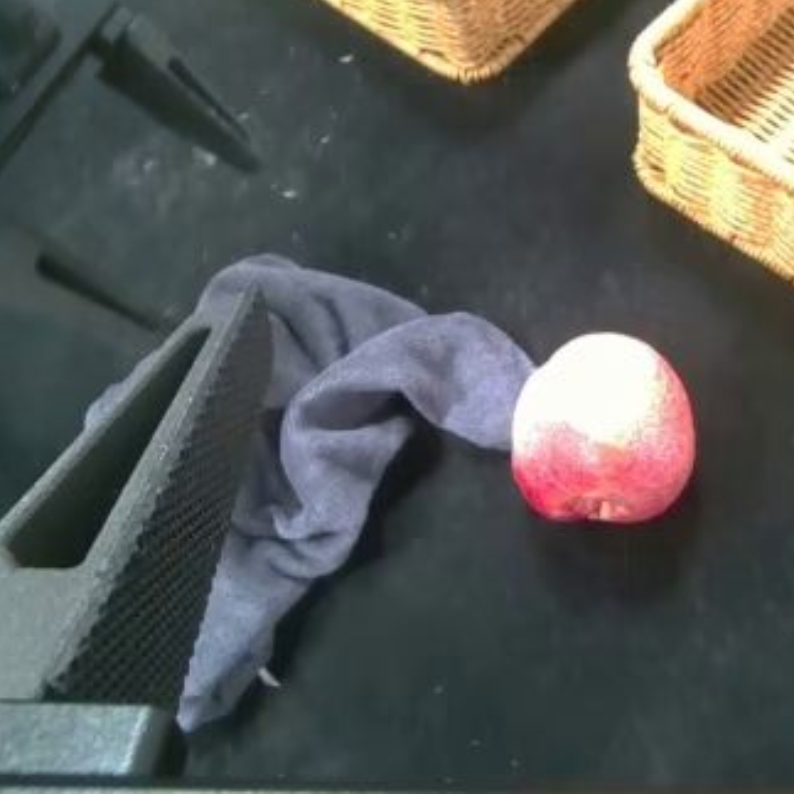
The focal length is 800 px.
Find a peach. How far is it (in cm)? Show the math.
Pixel: (608, 424)
Endpoints: (603, 333), (603, 519)
Size in pixels = 519 - 333 = 186 px
Actual size ~ 6.8 cm
Distance = focal length * actual size / size in pixels = 800 * 6.8 / 186 = 29.2 cm
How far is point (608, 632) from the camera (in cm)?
30.8
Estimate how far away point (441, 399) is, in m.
0.341
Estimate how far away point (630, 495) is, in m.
0.281
